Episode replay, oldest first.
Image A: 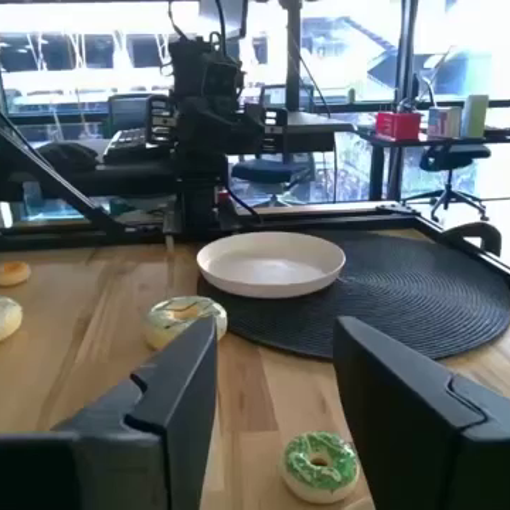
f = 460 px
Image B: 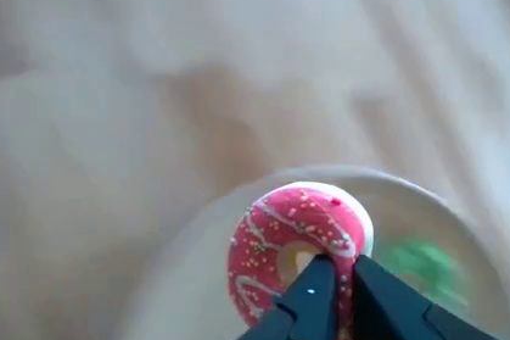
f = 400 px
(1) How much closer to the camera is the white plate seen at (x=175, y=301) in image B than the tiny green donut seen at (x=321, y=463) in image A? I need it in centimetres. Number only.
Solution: 11.2
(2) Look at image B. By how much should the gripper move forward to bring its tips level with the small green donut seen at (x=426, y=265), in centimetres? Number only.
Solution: 8.1
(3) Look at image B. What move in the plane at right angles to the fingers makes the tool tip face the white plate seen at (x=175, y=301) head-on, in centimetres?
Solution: 7.2 to the left / 5.0 down
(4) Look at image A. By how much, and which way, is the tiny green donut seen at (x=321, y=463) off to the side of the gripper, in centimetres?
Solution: 4.1 to the right
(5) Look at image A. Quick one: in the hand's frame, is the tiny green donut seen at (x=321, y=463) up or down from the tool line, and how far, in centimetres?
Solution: 17.0 down
